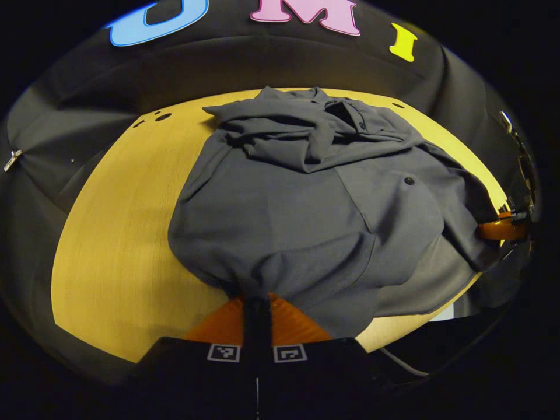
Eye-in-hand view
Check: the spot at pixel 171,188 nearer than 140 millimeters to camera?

no

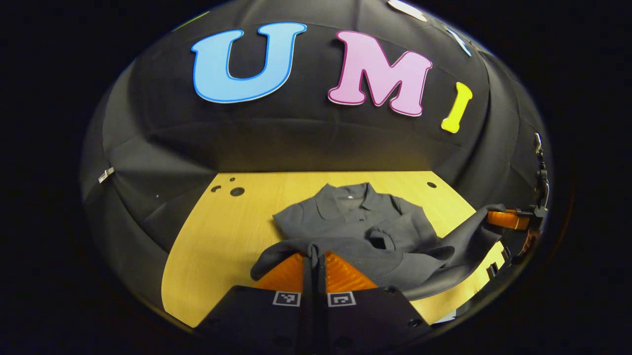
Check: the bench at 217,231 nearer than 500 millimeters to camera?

yes

